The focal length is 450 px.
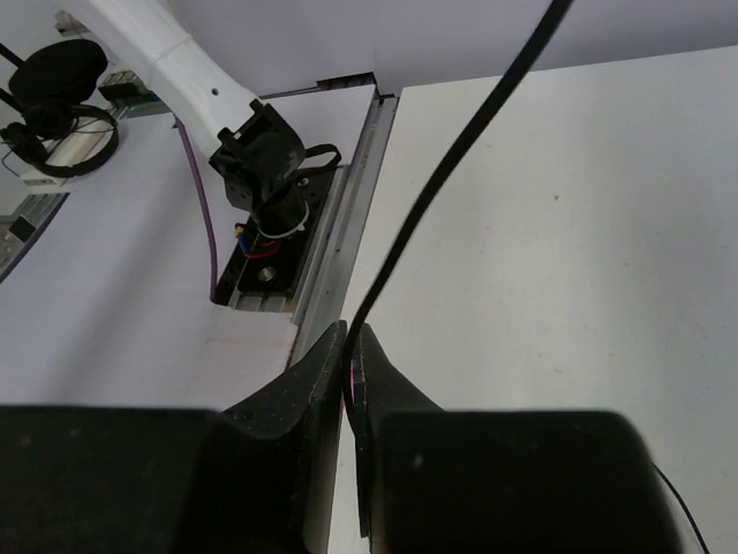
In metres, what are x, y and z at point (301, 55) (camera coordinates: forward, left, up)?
(0.709, 0.107, 0.360)

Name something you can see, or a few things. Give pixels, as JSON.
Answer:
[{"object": "cord", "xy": [409, 230]}]

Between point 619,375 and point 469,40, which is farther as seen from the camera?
point 469,40

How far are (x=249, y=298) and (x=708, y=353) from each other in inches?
16.93

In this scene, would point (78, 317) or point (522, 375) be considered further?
point (78, 317)

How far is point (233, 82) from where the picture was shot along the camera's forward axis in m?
0.428

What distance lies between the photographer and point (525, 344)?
1.271ft

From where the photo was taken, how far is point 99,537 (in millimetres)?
29

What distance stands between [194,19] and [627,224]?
26.73 inches

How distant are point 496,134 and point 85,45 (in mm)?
1373

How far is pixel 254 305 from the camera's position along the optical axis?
19.61 inches

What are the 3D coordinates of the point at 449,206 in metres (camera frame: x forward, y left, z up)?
(0.509, -0.090, 0.088)

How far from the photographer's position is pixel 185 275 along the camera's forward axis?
1.832 ft

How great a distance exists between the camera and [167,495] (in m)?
0.031

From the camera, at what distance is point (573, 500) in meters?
0.031

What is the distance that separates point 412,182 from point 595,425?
0.531 metres

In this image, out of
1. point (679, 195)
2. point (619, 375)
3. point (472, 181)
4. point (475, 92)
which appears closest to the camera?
point (619, 375)

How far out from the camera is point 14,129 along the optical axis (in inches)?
29.44
